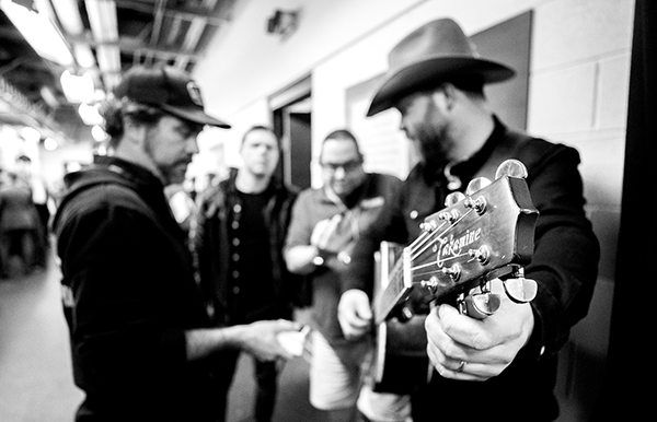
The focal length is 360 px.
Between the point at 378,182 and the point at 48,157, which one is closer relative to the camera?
the point at 378,182

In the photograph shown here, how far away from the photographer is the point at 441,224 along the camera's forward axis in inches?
25.3

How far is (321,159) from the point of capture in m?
2.01

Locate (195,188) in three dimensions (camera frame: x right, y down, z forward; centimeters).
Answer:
(-236, -40, 646)

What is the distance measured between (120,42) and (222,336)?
6.07 m

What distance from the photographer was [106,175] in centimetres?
117

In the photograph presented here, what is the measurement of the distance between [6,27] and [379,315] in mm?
7334

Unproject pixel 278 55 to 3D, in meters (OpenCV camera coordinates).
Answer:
(-0.50, -1.57, 3.67)

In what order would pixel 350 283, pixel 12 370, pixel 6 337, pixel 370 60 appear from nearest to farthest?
1. pixel 350 283
2. pixel 370 60
3. pixel 12 370
4. pixel 6 337

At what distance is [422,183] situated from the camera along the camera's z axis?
1277mm

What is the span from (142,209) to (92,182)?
17cm

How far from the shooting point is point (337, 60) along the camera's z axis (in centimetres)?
271

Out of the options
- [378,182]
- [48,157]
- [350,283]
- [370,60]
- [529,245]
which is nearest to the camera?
[529,245]

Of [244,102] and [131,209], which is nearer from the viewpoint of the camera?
[131,209]

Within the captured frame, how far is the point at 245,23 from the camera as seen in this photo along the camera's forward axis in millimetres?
4496

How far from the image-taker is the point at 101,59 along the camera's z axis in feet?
20.0

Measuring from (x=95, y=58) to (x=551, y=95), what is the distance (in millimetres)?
8481

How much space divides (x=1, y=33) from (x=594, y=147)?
25.2 ft

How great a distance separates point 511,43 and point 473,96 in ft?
1.43

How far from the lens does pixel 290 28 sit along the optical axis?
328cm

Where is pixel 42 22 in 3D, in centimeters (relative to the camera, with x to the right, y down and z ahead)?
(-142, -93, 180)

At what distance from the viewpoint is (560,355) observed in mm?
1258
